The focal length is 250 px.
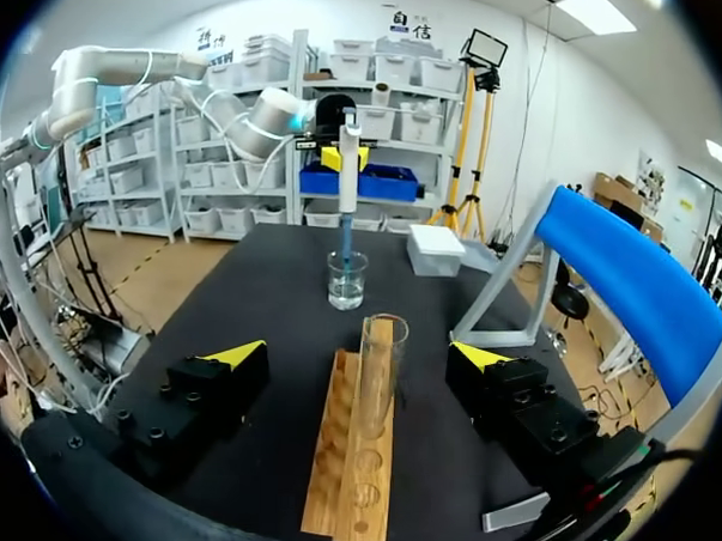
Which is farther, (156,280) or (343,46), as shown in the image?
(156,280)

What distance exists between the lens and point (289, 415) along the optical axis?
0.253 meters

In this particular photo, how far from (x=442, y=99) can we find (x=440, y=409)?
222.7 centimetres

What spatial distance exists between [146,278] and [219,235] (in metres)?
0.807

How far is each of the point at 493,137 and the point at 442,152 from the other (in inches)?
33.24

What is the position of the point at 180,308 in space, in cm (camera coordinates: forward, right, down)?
(37.1, -32.7, 7.3)

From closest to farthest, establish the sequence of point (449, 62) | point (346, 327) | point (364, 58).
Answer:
1. point (346, 327)
2. point (449, 62)
3. point (364, 58)

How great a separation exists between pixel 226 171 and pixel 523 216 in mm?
2907

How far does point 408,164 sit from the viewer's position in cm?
213.8

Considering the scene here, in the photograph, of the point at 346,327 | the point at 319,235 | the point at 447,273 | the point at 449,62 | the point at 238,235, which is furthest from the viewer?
the point at 238,235

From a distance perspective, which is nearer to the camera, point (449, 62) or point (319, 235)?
point (319, 235)

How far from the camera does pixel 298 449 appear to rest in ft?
0.716

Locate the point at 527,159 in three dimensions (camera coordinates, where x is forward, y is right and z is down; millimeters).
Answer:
(1961, 1685, -1087)

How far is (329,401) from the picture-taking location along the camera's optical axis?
26.2 centimetres

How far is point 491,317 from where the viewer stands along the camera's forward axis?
422 mm

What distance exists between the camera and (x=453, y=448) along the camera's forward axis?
22.4 centimetres

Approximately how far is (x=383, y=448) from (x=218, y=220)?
92.51 inches

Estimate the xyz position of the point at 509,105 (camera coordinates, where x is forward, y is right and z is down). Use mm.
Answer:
(1697, 1411, -1524)

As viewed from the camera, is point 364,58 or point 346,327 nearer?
point 346,327

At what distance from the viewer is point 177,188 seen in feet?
5.909

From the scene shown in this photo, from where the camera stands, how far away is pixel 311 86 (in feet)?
4.538

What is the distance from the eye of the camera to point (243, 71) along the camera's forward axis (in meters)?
1.289

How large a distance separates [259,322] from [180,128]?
2188 millimetres
